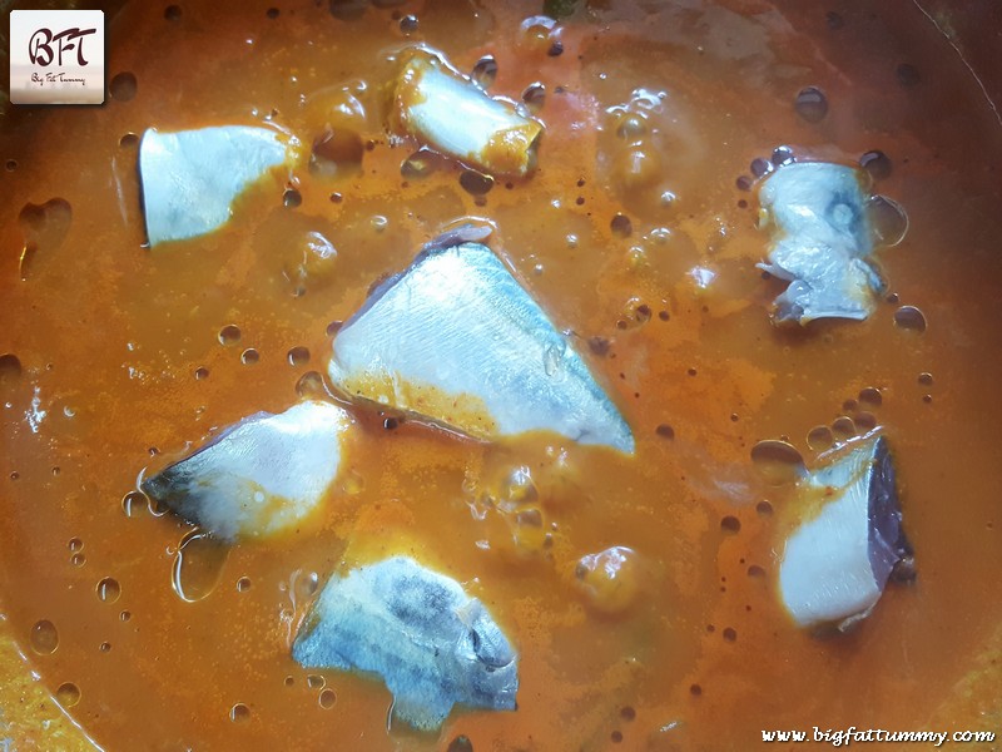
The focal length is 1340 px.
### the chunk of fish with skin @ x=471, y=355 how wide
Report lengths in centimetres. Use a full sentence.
In reality, the chunk of fish with skin @ x=471, y=355 is 4 cm wide.

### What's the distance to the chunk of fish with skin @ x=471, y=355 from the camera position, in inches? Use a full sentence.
The chunk of fish with skin @ x=471, y=355 has a depth from the camera of 13 in.

